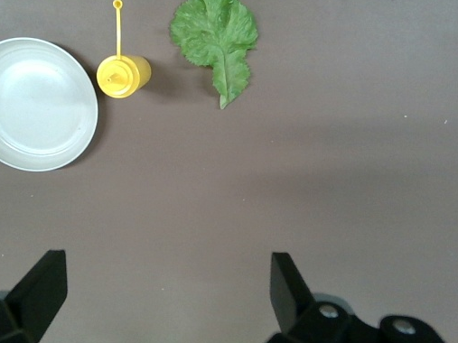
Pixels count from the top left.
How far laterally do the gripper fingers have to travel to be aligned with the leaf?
Measured left/right from the fingertips, the leaf sits 0.041 metres to the right.
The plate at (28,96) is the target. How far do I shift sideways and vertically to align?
For a straight-on approach to the plate at (28,96), shift the end effector 0.236 metres to the left and 0.073 metres up.
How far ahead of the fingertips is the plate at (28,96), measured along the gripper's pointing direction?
The forward distance from the fingertips along the tool axis to the plate at (28,96) is 0.374 metres.
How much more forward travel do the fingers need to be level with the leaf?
The leaf lies ahead of the gripper tips, along the gripper axis, by 0.355 metres.
